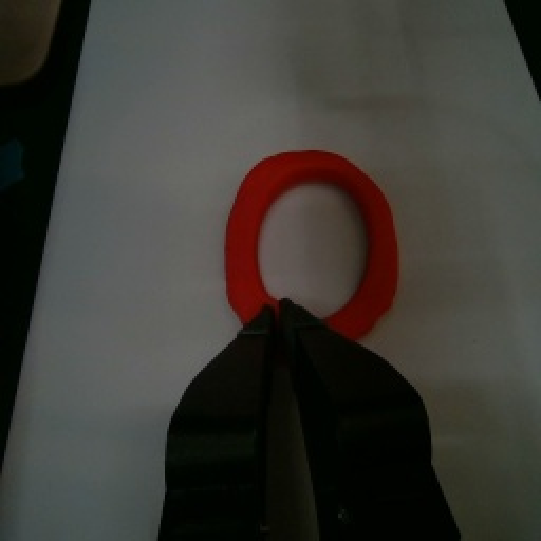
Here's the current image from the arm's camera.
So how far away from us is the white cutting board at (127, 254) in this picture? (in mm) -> Roughly 158 mm
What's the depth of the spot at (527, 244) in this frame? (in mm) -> Roughly 156 mm
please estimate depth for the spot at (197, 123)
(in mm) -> Roughly 176 mm
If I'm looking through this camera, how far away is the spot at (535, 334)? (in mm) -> Roughly 146 mm
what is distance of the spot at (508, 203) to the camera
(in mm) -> Roughly 161 mm
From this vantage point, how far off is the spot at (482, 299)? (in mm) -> Roughly 150 mm
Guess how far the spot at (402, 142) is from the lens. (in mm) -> Roughly 170 mm
